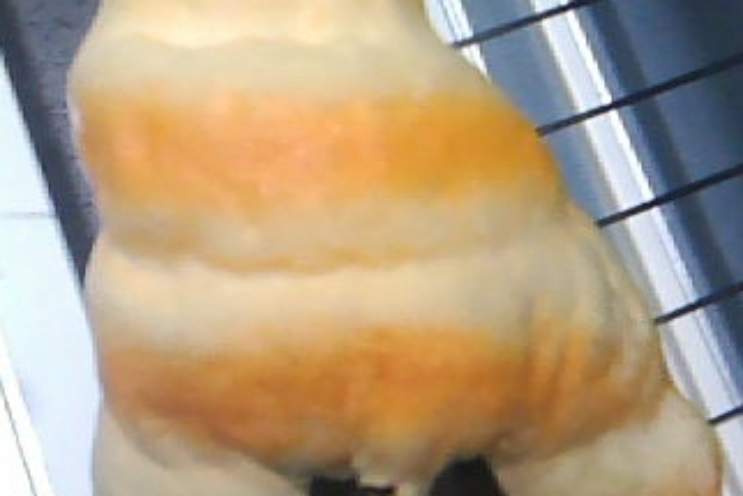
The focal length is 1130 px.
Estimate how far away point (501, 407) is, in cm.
11.4
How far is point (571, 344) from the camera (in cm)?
12.3
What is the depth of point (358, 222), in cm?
11.1
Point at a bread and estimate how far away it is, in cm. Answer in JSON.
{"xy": [349, 277], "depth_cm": 11.1}
